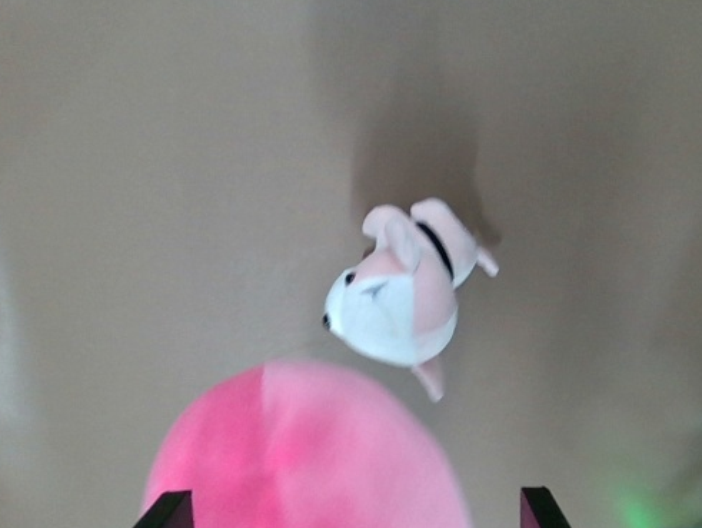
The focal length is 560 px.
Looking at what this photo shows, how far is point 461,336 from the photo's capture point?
2.087 ft

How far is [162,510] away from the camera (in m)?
0.135

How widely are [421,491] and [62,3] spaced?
1.664ft

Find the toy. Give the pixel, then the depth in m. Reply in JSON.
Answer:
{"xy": [313, 508], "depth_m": 0.190}

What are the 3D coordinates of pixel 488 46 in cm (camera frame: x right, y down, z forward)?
(12.6, -19.8, 50.7)

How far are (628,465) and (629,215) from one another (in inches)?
14.57

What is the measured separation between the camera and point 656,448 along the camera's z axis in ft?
2.311

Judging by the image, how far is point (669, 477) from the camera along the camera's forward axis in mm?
727

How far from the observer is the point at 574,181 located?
0.559 meters

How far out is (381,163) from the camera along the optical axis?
0.555 meters

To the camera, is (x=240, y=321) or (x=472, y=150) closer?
(x=472, y=150)

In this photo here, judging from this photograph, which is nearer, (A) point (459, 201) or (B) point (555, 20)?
(B) point (555, 20)

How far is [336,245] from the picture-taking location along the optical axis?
23.32 inches

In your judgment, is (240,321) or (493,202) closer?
(493,202)

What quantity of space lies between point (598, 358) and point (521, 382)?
0.322 feet

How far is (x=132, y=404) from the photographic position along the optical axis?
68.2cm

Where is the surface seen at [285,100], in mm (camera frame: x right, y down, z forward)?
(-60, -151, 531)

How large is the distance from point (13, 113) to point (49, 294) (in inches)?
7.47
